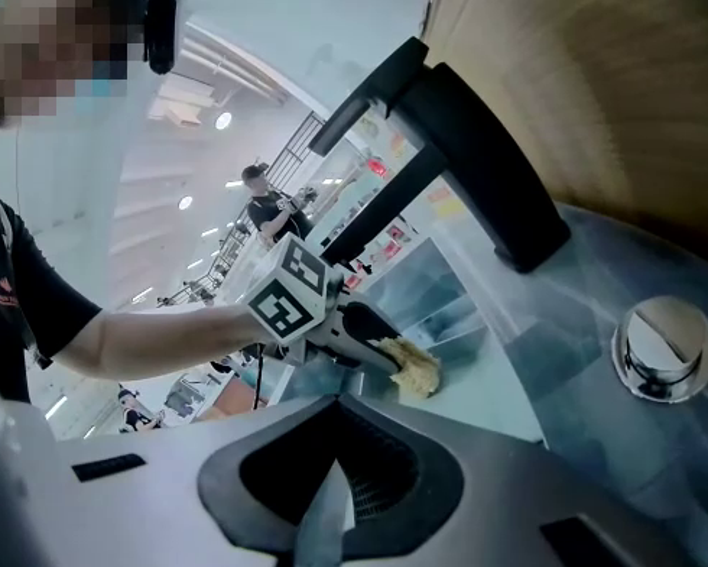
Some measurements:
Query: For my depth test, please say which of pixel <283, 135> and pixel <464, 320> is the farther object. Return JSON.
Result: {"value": "pixel <283, 135>"}
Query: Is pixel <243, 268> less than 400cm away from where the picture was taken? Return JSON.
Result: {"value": false}
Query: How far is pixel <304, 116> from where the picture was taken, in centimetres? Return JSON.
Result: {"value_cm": 502}
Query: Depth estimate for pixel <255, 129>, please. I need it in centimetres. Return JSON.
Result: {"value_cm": 504}
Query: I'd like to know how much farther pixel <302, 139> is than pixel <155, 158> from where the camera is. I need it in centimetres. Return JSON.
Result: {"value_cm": 202}
